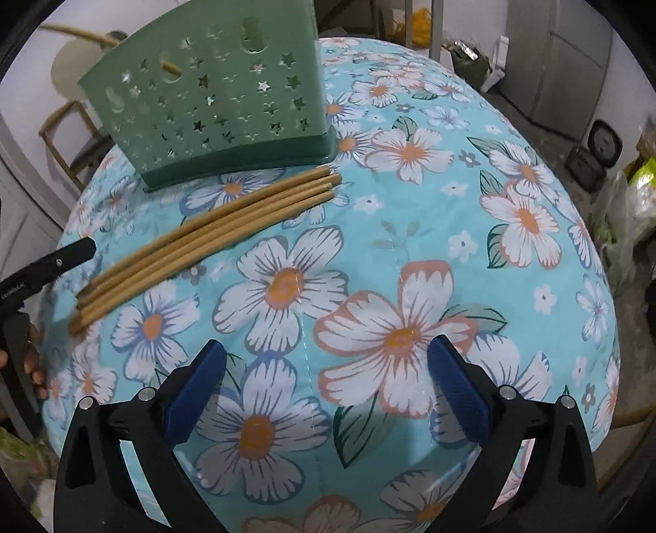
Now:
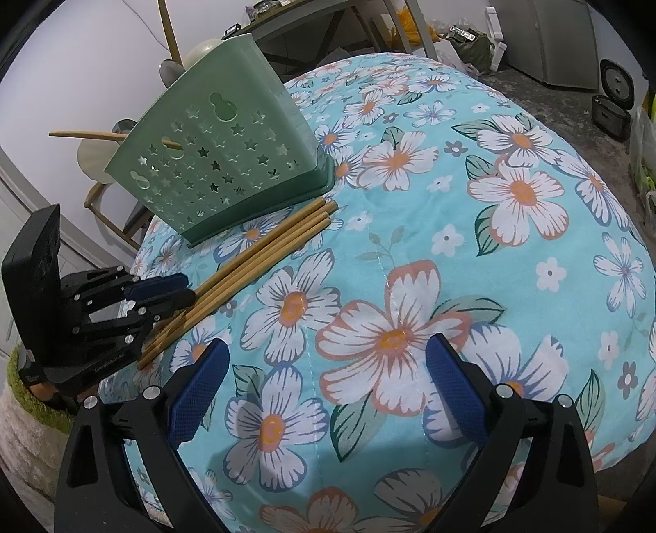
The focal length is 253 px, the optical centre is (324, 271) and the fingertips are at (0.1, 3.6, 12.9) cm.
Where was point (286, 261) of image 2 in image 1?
[276, 230]
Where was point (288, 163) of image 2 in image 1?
[296, 120]
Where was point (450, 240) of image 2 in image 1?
[466, 247]
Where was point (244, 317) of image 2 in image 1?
[217, 289]
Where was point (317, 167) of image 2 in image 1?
[326, 133]
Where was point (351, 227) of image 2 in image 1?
[360, 208]
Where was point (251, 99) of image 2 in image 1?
[289, 36]
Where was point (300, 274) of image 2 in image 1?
[299, 248]
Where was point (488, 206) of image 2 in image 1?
[499, 223]
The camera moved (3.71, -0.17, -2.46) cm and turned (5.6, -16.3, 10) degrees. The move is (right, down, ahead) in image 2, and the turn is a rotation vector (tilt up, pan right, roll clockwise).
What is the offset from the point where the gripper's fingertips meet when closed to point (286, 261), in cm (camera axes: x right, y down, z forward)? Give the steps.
In image 1: (276, 230)
Lens distortion: small
Corrected for the turn = (276, 230) rotated by (-5.6, 16.3, -10) degrees = (344, 258)
Parallax in x = 344 - 286 = 58 px
Pixels from centre = 344 - 324 = 20 px
Depth = (focal length · move right - pixels from centre · move ahead) / parallax = (253 · 3.71 - 20 · (-2.46)) / 58 = (938.63 - (-49.2)) / 58 = 987.83 / 58 = 17.0 cm
Right of the camera = (x - centre x) · depth / focal length = (286 - 324) · 17.0 / 253 = -2.6 cm
Down from the camera = (y - centre y) · depth / focal length = (261 - 271) · 17.0 / 253 = -0.7 cm
From the fingertips = (right, down, depth) - fingertips = (-2.6, -0.7, 17.0) - (0.1, 3.6, 12.9) = (-2.7, -4.3, 4.1) cm
Between the fingers? no
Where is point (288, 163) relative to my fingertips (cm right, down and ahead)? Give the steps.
In image 1: (296, 120)
Lens distortion: large, but it has little effect on this depth
Corrected for the turn = (296, 120) rotated by (-5.6, 16.3, -10) degrees = (345, 153)
Parallax in x = 345 - 288 = 57 px
Pixels from centre = 345 - 324 = 21 px
Depth = (focal length · move right - pixels from centre · move ahead) / parallax = (253 · 3.71 - 21 · (-2.46)) / 57 = (938.63 - (-51.66)) / 57 = 990.29 / 57 = 17.4 cm
Right of the camera ≈ -2.7 cm
Down from the camera ≈ -8.0 cm
From the fingertips = (right, down, depth) - fingertips = (-2.7, -8.0, 17.4) - (0.1, 3.6, 12.9) = (-2.8, -11.6, 4.5) cm
Between the fingers? no
